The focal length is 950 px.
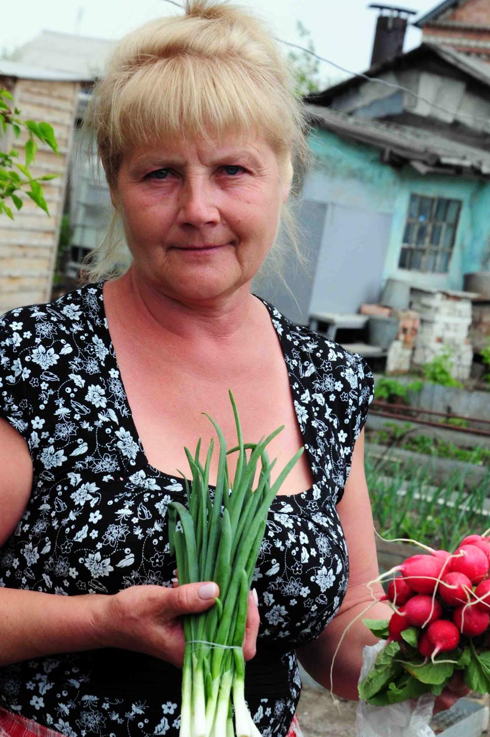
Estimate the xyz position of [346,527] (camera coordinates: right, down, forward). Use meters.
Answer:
(0.20, 0.31, 1.86)

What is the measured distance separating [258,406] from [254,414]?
24 millimetres

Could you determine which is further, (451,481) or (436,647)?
(451,481)

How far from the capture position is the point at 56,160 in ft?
33.8

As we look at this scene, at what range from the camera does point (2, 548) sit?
1516 mm

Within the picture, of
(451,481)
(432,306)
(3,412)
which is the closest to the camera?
(3,412)

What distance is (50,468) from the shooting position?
58.1 inches

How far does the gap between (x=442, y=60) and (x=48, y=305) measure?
15327 millimetres

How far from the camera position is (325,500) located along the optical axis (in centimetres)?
173

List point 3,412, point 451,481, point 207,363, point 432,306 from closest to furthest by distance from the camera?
point 3,412, point 207,363, point 451,481, point 432,306

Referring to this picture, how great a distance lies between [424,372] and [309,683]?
911 centimetres

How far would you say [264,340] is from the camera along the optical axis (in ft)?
6.23

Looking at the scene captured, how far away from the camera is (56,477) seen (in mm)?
1476

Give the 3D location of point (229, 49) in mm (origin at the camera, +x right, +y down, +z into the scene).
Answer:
(-27, -556, 1646)

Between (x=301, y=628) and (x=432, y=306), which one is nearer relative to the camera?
(x=301, y=628)

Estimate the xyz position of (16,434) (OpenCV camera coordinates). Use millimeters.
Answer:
(-355, 103, 1471)

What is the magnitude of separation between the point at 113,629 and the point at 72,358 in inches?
18.2

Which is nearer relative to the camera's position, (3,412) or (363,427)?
(3,412)

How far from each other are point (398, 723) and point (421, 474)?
155 inches

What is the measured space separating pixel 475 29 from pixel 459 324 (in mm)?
11861

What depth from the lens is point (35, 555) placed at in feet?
4.81

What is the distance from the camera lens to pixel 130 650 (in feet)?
4.65

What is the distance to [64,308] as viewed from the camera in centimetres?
164
